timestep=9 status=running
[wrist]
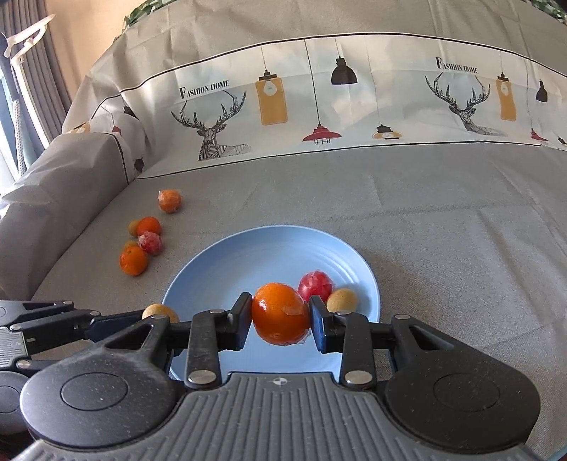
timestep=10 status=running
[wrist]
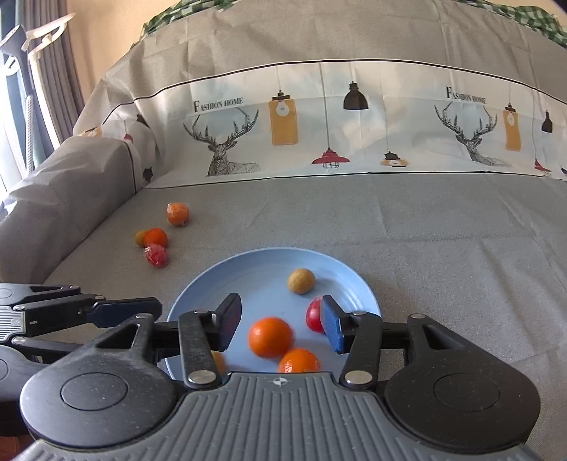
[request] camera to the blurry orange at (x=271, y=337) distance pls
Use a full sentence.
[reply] The depth of the blurry orange at (x=271, y=337) is 8.3 in.
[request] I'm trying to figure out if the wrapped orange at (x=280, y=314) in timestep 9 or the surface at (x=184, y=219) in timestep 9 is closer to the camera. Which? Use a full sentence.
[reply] Weighing the wrapped orange at (x=280, y=314) in timestep 9 against the surface at (x=184, y=219) in timestep 9 for camera distance, the nearer is the wrapped orange at (x=280, y=314) in timestep 9.
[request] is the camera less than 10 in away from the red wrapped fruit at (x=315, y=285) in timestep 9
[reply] Yes
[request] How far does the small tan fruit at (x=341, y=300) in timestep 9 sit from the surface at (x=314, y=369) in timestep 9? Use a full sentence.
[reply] The distance separating the surface at (x=314, y=369) in timestep 9 and the small tan fruit at (x=341, y=300) in timestep 9 is roughly 2.3 in.
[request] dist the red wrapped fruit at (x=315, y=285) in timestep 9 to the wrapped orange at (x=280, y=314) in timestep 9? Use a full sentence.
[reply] The red wrapped fruit at (x=315, y=285) in timestep 9 and the wrapped orange at (x=280, y=314) in timestep 9 sit about 3.9 in from each other.
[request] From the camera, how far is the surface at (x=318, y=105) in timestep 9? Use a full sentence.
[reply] In camera coordinates, the surface at (x=318, y=105) in timestep 9 has a depth of 20.6 in.
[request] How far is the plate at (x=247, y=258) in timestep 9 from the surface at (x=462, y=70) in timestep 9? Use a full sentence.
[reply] The direct distance between the plate at (x=247, y=258) in timestep 9 and the surface at (x=462, y=70) in timestep 9 works out to 24.8 in.
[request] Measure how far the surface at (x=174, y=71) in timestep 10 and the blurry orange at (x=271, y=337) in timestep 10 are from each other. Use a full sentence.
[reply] The surface at (x=174, y=71) in timestep 10 and the blurry orange at (x=271, y=337) in timestep 10 sit about 26.0 in from each other.
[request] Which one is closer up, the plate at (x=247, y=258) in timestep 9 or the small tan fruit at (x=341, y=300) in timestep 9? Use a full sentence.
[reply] The nearer to the camera, of the plate at (x=247, y=258) in timestep 9 and the small tan fruit at (x=341, y=300) in timestep 9, is the small tan fruit.
